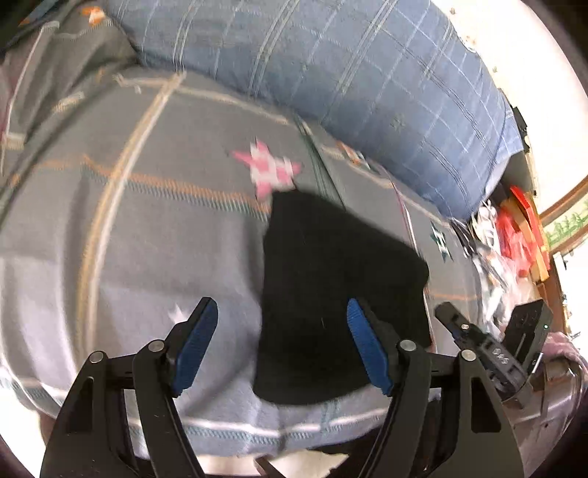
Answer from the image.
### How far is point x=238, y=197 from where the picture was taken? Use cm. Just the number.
21.0

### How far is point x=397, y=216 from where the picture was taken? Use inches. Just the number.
13.5

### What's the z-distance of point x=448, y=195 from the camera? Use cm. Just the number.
53.7

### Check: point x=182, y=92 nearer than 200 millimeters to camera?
no

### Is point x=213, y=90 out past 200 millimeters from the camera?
yes

